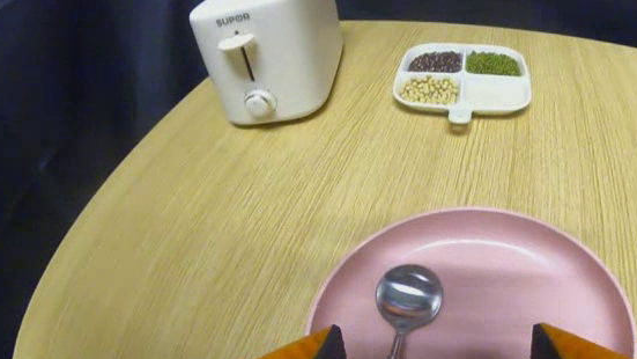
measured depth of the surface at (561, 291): 205 millimeters
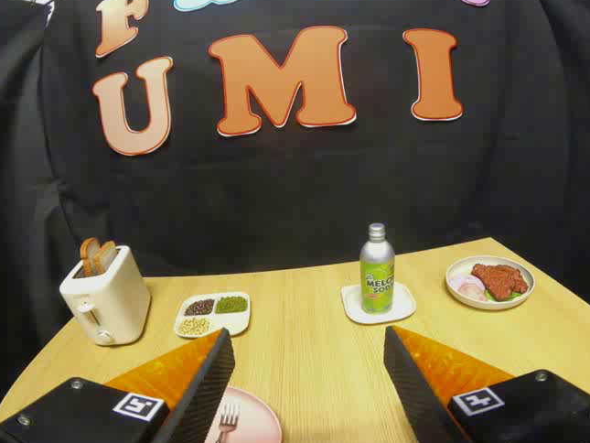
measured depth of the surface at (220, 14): 604 millimeters
